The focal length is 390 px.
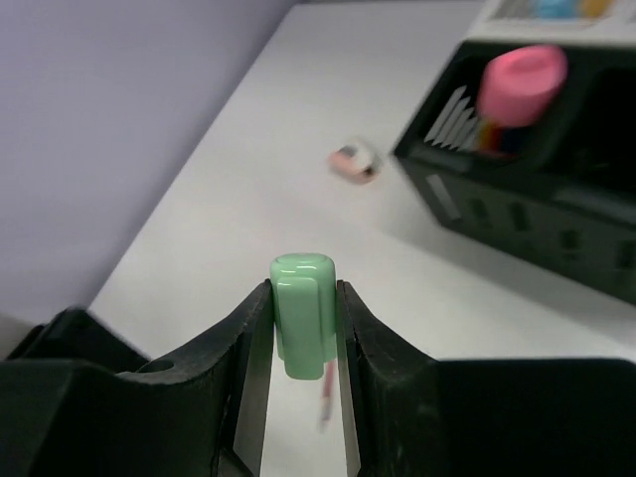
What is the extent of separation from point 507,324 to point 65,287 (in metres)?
0.67

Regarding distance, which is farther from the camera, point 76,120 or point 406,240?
point 76,120

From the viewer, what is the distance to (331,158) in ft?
1.56

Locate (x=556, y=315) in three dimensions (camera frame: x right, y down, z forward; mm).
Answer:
(185, 58, 305)

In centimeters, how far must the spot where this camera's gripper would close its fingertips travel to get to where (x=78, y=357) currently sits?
14.0

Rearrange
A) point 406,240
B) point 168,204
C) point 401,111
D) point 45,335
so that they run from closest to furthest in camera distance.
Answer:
point 45,335, point 406,240, point 401,111, point 168,204

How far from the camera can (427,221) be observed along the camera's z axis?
397 millimetres

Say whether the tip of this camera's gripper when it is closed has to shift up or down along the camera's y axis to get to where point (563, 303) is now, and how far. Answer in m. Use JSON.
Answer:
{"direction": "down", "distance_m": 0.030}

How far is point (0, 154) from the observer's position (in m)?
0.53

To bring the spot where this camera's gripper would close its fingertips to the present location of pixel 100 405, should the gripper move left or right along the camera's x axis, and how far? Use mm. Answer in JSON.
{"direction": "left", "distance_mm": 16}

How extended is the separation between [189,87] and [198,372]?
69.5cm

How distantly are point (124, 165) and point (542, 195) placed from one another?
62.2 cm

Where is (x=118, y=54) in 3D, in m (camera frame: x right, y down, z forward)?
(-0.300, -0.279, 0.579)

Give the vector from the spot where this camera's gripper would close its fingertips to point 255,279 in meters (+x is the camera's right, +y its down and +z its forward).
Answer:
(-0.074, 0.028, 0.339)

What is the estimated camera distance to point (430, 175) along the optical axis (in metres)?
0.28

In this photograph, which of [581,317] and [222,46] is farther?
[222,46]

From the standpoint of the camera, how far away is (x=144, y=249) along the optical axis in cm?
64.5

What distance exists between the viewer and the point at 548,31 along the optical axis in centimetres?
26.0

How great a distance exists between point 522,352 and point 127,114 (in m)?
0.63

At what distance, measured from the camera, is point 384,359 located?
0.08m

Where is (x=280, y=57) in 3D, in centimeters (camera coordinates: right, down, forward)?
(-6.7, -31.6, 66.9)

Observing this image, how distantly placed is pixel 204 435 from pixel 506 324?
1.032ft

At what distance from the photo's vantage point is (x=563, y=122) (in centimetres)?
23.0

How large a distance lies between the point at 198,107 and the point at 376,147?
0.38 metres

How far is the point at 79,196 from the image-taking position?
61.5 cm

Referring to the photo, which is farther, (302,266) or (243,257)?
(243,257)

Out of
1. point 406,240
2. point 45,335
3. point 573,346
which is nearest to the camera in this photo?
point 45,335
